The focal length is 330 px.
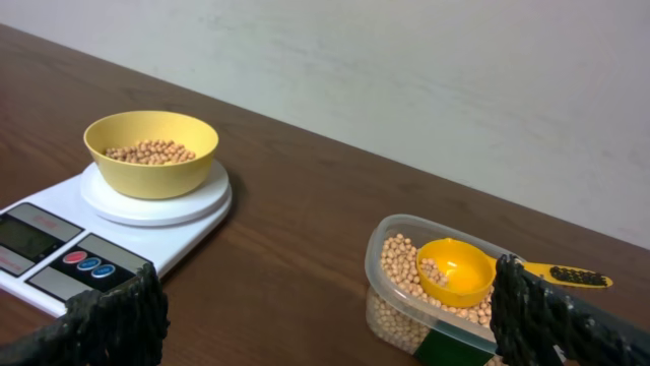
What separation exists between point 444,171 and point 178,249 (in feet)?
1.555

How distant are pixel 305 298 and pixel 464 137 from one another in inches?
16.22

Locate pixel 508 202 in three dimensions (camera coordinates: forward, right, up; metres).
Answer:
(0.572, 0.325, -0.038)

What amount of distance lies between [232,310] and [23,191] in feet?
0.849

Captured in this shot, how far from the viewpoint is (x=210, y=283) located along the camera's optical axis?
29.4cm

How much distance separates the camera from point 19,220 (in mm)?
280

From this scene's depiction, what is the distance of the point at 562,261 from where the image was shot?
1.475ft

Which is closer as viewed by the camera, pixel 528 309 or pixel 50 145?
pixel 528 309

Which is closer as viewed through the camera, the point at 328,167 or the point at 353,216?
the point at 353,216

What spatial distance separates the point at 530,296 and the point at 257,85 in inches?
24.58

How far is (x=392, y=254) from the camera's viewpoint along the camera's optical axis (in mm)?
296

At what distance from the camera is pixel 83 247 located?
0.271m

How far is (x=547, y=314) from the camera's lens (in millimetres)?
71

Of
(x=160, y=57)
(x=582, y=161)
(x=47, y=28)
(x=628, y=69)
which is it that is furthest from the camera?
(x=47, y=28)

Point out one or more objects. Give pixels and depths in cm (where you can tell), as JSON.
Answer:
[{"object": "white scale", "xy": [76, 241], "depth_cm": 27.4}, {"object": "clear tub", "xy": [397, 319]}, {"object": "yellow scoop", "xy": [462, 271], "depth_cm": 31.1}, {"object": "pale-yellow bowl", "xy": [150, 153], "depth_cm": 35.4}]

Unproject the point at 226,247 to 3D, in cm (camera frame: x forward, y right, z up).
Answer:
(33.5, -9.6, -6.7)

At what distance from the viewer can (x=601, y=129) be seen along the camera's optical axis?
49.9cm

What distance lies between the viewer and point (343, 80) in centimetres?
58.5
